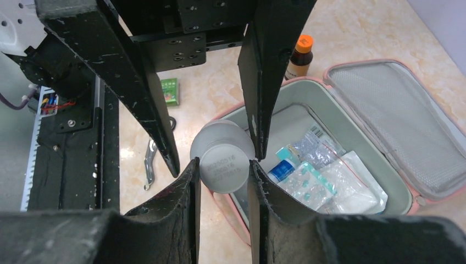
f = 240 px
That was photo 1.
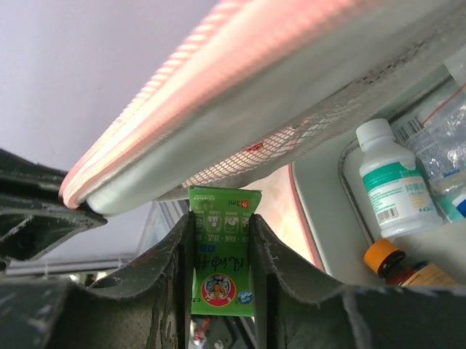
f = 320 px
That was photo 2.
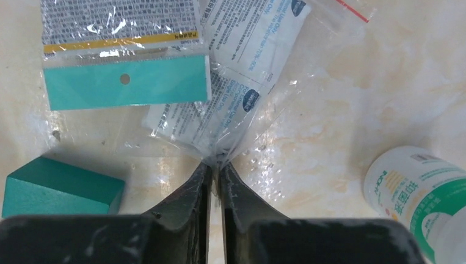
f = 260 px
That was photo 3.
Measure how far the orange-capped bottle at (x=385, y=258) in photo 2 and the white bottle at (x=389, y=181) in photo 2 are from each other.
0.064 metres
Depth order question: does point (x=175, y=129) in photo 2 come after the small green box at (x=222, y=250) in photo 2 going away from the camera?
no
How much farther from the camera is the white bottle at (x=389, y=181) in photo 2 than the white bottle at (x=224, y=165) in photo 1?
0.127 metres
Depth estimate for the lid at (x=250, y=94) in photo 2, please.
0.088 metres
